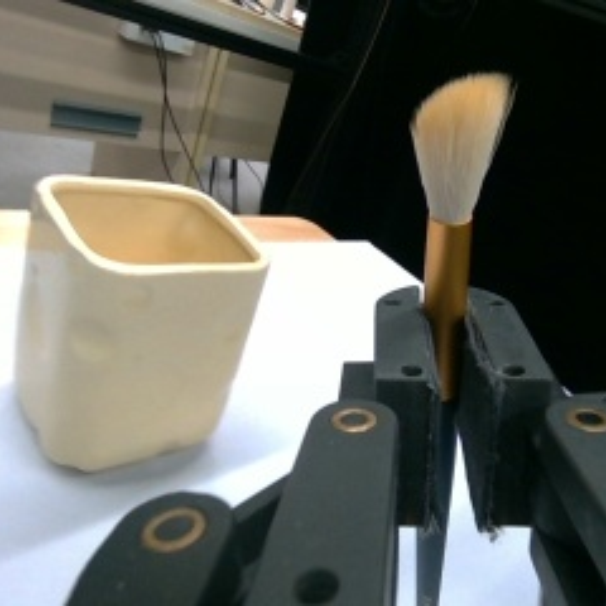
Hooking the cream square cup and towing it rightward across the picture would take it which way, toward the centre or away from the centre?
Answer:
toward the centre
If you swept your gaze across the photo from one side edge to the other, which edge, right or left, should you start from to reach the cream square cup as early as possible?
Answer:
left
